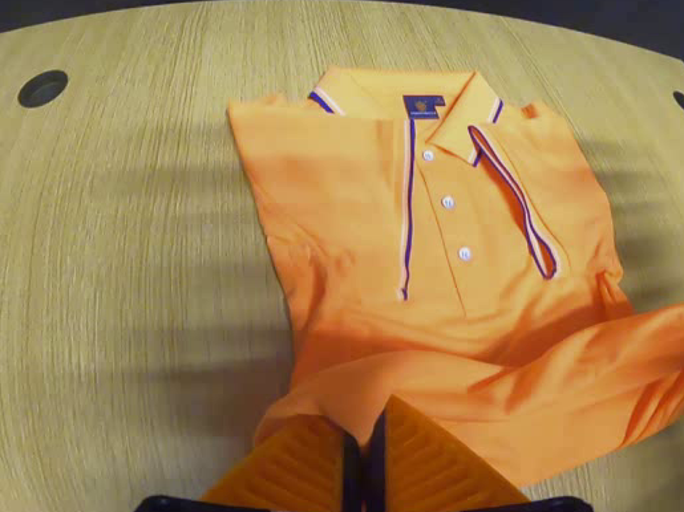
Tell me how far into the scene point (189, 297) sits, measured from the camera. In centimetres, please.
Roughly 25.7cm from the viewpoint.
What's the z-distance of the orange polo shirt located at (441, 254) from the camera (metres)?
The camera is 0.290m from the orange polo shirt located at (441, 254).
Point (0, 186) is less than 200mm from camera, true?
No.
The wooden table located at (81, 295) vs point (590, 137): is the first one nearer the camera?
Yes.
